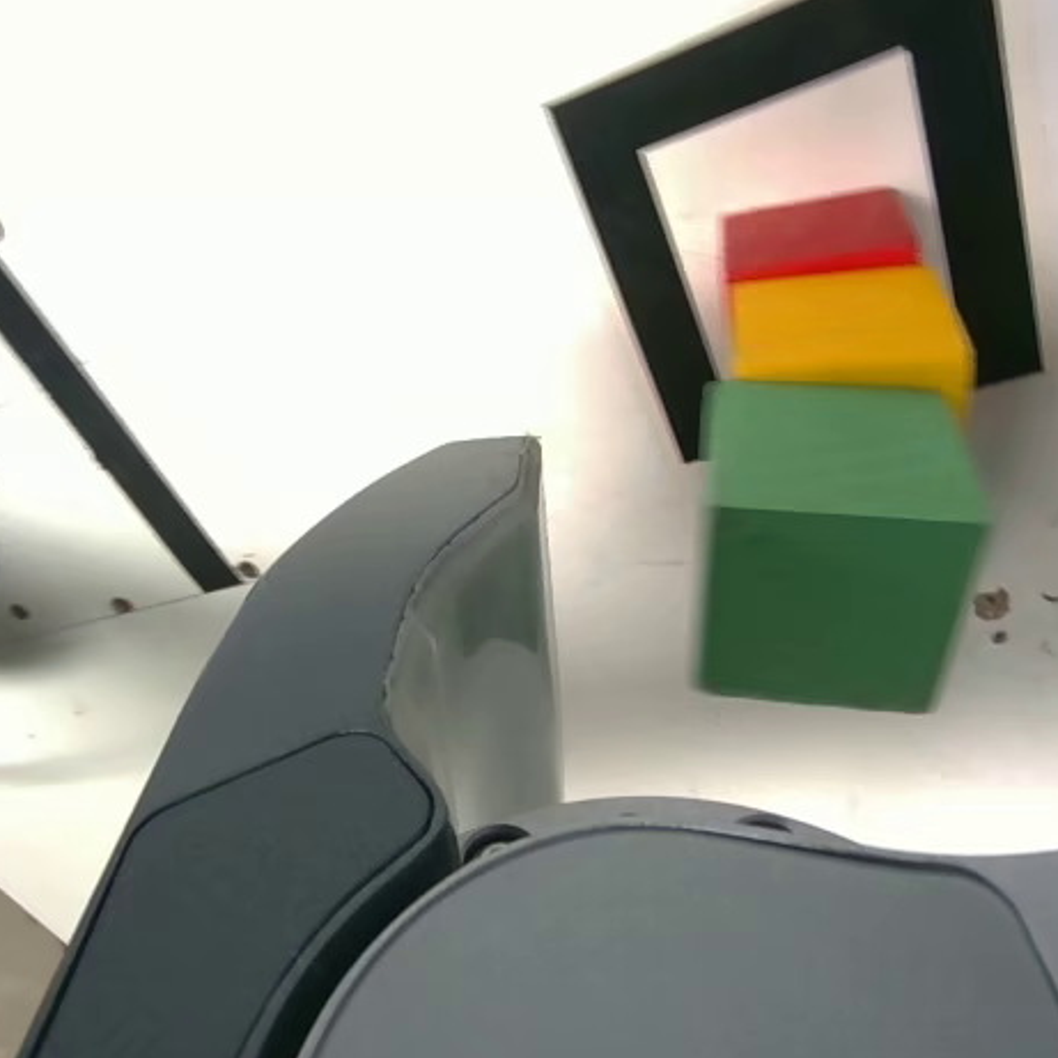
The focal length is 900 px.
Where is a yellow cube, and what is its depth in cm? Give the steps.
Pixel: (882, 327)
Opposite edges: (732, 305), (971, 347)
Size in pixels = sqrt((971 - 732)^2 + (347 - 305)^2) = 243 px
Actual size: about 4.8 cm
Depth = focal length * actual size / size in pixels = 900 * 4.8 / 243 = 17.8 cm
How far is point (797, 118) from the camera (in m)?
0.207
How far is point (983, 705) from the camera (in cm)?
30.3
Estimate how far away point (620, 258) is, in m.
0.234
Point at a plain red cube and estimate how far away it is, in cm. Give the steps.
Pixel: (854, 230)
Opposite edges: (724, 244), (909, 225)
Size in pixels = sqrt((909 - 724)^2 + (244 - 225)^2) = 186 px
Actual size: about 4.0 cm
Depth = focal length * actual size / size in pixels = 900 * 4.0 / 186 = 19.4 cm
